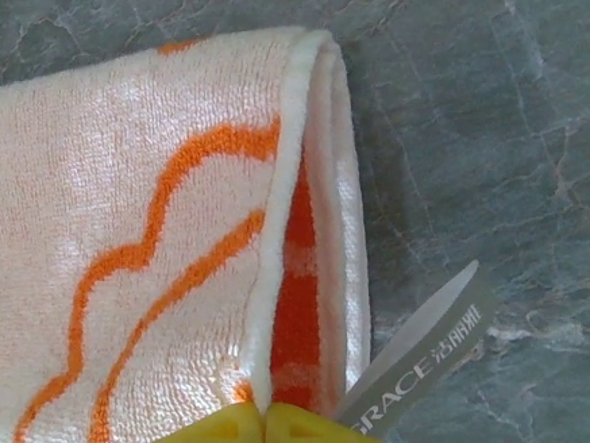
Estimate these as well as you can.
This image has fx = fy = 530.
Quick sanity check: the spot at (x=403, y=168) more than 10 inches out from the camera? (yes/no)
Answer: no
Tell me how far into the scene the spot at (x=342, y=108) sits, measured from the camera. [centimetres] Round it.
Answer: 13 centimetres
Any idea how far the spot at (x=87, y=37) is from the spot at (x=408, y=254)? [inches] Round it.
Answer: 5 inches
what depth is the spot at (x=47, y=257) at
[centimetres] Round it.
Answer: 14 centimetres
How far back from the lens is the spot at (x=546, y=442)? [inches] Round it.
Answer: 6 inches
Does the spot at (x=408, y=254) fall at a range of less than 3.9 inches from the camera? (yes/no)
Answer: no
